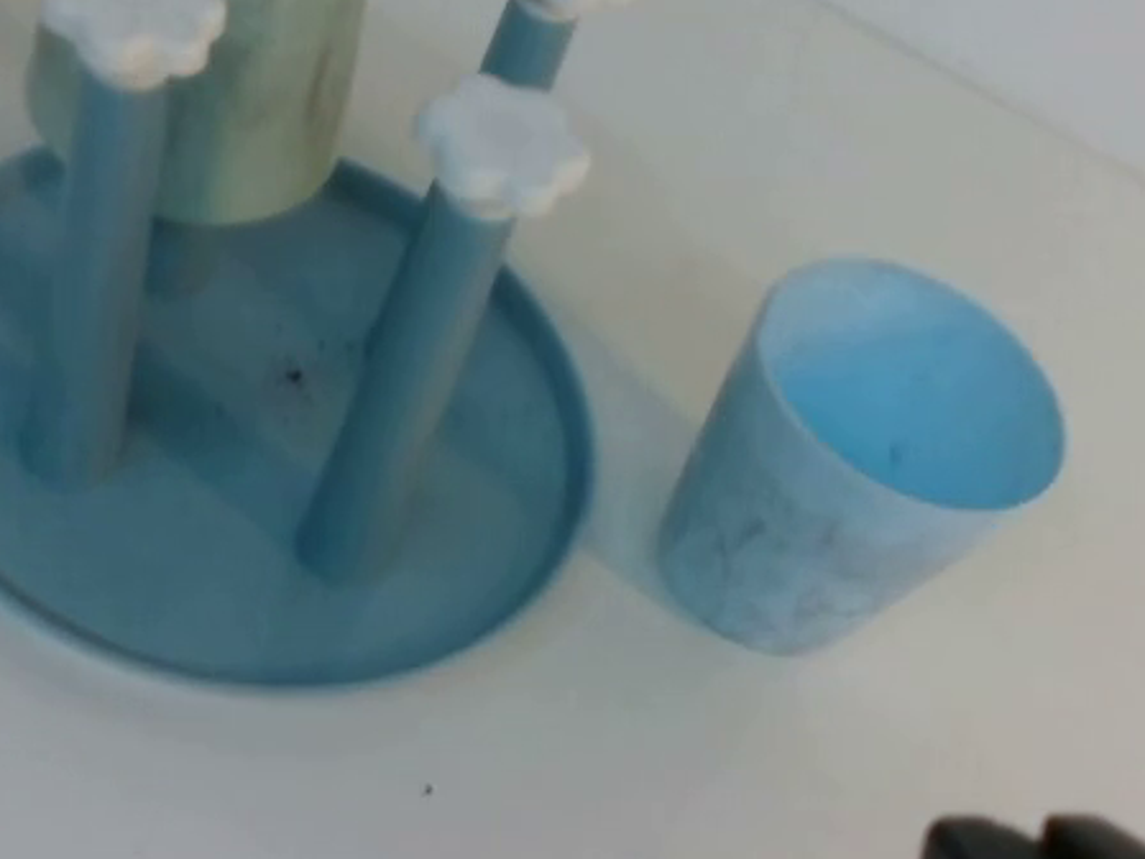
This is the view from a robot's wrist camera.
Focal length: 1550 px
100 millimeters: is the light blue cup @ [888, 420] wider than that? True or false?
False
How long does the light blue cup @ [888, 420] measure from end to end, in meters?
0.101 meters
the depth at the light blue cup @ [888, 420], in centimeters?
40.5 centimeters
